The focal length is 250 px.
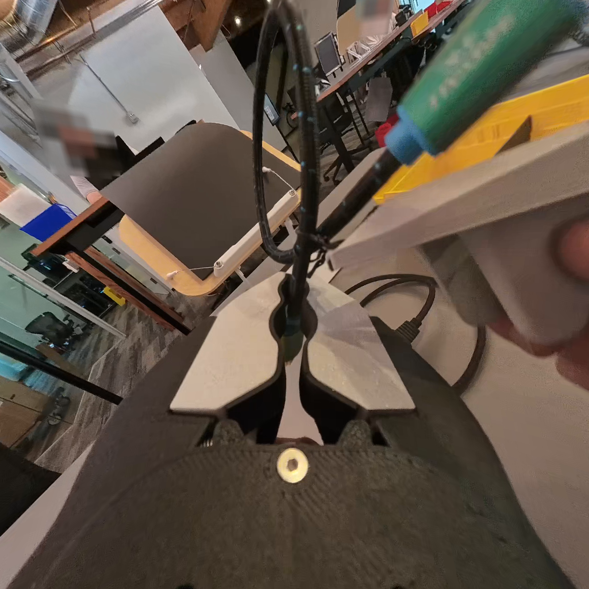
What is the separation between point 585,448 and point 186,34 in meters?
7.546

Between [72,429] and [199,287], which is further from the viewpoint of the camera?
[72,429]

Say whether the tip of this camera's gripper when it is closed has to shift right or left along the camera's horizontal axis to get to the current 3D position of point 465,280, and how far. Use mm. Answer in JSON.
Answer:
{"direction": "right", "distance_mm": 67}

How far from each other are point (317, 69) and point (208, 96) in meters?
2.503

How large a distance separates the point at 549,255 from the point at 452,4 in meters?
3.823

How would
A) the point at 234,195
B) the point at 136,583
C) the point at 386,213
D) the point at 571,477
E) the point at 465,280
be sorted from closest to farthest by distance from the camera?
the point at 136,583 → the point at 386,213 → the point at 465,280 → the point at 571,477 → the point at 234,195

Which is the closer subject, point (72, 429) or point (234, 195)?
point (234, 195)

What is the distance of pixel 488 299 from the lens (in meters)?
0.096

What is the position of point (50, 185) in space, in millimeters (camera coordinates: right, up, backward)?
(-2960, 1325, -2994)

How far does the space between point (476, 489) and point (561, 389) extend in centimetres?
25.8

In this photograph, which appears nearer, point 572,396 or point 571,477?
point 571,477

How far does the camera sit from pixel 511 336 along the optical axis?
0.332 feet

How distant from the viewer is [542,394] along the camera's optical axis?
0.218 meters

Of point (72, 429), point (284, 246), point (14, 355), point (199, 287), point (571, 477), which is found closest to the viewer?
point (571, 477)

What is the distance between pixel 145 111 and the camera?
12.296ft

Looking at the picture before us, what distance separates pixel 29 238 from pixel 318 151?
5.270 meters

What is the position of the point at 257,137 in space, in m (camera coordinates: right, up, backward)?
(-0.020, 0.083, -0.131)

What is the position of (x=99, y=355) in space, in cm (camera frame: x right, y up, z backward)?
(-308.5, -96.2, -390.5)

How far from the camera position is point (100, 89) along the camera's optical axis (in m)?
3.444

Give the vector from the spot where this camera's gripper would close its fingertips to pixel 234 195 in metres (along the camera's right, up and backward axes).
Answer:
(-0.115, 0.180, -0.331)

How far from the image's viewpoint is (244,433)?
0.238ft

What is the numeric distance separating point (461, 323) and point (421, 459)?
0.303 m

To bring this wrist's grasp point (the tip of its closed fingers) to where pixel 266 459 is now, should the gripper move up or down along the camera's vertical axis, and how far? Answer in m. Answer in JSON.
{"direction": "down", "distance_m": 0.044}

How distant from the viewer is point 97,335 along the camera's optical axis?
4.923 meters

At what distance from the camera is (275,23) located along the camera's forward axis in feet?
0.273

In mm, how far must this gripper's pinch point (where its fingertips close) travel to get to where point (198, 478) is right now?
108

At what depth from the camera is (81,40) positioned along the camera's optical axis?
301.5cm
